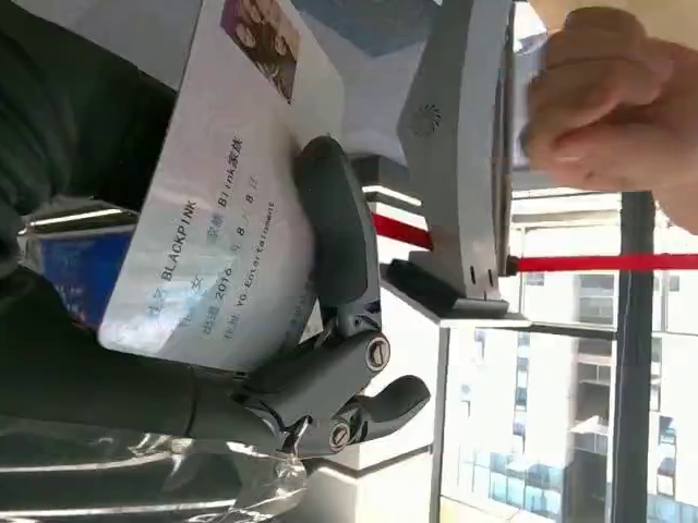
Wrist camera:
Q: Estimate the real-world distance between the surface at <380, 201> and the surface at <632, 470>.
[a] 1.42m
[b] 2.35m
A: b
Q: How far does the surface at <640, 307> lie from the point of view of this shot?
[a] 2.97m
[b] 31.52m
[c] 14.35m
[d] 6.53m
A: a
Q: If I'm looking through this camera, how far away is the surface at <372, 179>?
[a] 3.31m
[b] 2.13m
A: a
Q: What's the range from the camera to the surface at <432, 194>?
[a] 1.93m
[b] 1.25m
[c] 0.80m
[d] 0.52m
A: b
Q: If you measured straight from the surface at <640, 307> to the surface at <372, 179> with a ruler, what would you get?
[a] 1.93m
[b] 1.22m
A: a
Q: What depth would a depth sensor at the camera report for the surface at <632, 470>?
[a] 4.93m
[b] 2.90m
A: b
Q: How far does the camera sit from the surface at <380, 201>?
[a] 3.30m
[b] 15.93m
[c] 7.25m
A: a
